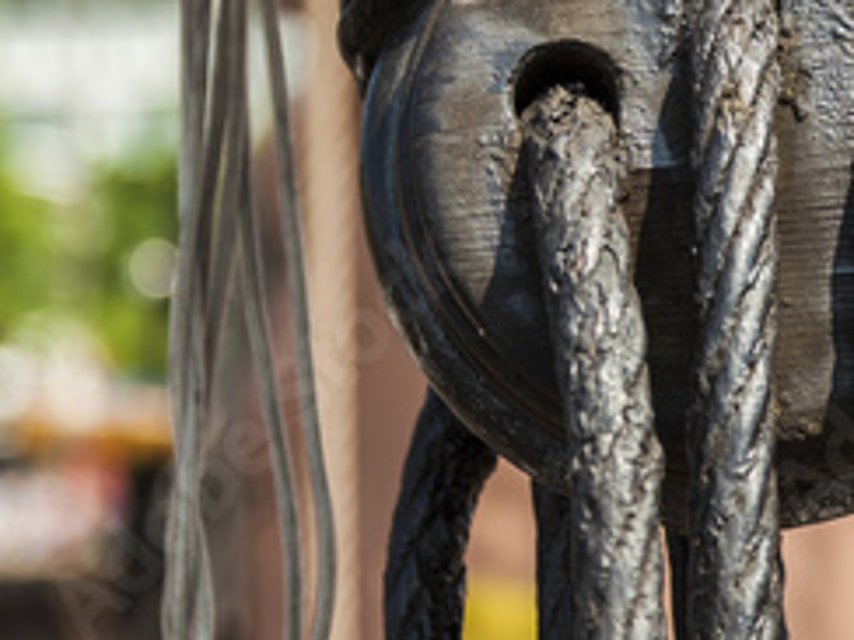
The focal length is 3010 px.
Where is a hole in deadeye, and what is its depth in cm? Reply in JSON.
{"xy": [568, 75], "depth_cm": 72.5}
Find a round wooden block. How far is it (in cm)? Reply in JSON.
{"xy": [631, 54], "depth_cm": 71.3}
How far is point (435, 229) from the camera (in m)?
0.71
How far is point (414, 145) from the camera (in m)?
0.72
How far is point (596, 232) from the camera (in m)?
0.69
